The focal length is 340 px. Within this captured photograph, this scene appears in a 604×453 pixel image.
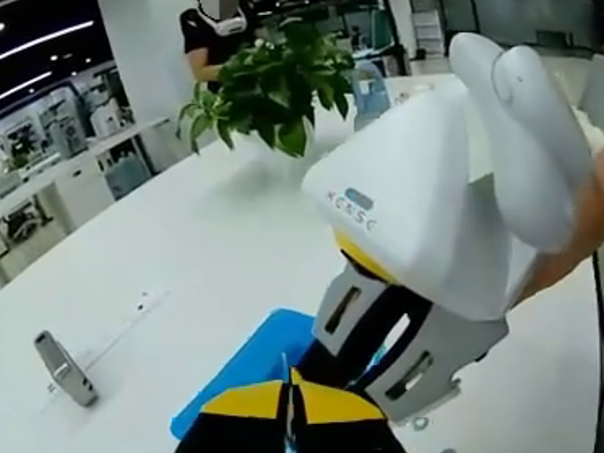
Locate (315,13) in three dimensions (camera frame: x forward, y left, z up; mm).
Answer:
(4713, -238, 3390)

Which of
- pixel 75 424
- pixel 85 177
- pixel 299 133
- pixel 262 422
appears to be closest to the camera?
pixel 262 422

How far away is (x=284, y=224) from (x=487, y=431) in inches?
17.80

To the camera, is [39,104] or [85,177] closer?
[85,177]

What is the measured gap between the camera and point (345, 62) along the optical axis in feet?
2.192

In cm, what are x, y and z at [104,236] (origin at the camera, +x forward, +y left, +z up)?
(75.7, 49.3, -2.8)

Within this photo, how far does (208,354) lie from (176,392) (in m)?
0.062

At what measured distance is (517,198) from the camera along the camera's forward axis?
61mm

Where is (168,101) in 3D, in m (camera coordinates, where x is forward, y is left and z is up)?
(2.791, 1.215, 1.129)

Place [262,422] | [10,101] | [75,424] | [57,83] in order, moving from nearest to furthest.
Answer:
[262,422]
[75,424]
[10,101]
[57,83]

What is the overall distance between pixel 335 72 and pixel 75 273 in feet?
2.300

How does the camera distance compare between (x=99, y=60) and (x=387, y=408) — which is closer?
(x=387, y=408)

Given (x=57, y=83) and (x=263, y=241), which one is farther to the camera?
(x=57, y=83)

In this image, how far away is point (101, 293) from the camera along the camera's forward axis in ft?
1.774

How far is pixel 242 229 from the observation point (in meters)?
0.611

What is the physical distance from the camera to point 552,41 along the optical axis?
378.1 cm

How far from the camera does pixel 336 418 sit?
84mm

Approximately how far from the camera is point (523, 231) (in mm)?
64

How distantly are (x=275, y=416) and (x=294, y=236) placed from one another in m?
0.469

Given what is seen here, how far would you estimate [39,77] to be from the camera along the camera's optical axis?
3752 mm

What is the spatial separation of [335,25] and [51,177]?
4.677 m

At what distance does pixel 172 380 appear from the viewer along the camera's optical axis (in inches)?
13.71

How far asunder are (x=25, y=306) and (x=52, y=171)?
2260mm
